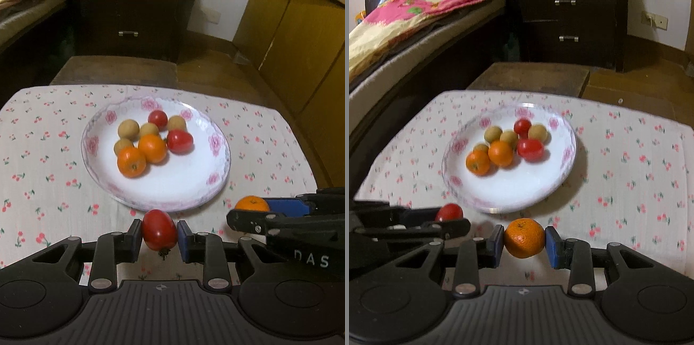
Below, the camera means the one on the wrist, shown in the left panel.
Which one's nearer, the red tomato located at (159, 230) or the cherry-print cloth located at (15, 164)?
Should be the red tomato.
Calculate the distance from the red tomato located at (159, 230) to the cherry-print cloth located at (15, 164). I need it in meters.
My estimate is 0.218 meters.
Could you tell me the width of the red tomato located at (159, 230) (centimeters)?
It's about 3.3 centimeters across.
